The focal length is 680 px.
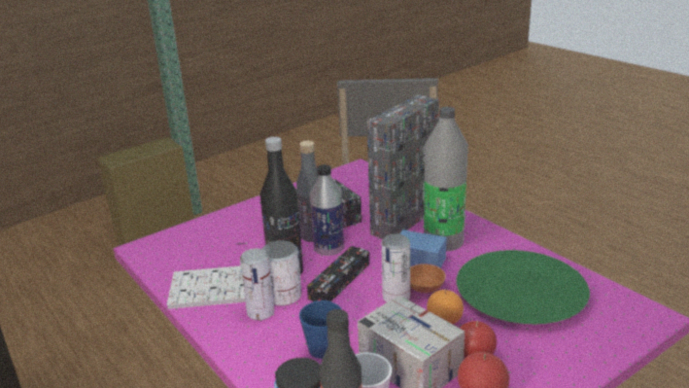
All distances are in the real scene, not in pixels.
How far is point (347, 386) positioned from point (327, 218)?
1.799ft

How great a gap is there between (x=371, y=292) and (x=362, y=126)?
1672mm

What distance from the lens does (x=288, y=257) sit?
50.90 inches

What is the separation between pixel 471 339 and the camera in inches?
45.07

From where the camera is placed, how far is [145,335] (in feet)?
9.084

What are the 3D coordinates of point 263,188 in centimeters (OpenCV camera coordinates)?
(-16.0, -1.1, 134.3)

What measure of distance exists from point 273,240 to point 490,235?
499mm

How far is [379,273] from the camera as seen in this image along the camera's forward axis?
1.425 meters

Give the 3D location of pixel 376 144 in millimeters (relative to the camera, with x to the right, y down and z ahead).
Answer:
(68, -105, 1447)

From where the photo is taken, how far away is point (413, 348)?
3.545ft

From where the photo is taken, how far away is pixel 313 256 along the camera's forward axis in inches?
58.88

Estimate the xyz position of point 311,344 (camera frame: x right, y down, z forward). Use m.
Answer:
(-0.057, 0.262, 1.182)

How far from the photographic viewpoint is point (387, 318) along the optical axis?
1.151 m

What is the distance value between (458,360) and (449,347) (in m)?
0.048

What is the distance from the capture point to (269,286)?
1.278 metres

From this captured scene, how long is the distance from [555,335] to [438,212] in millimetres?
355

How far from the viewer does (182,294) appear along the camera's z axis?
1369 mm
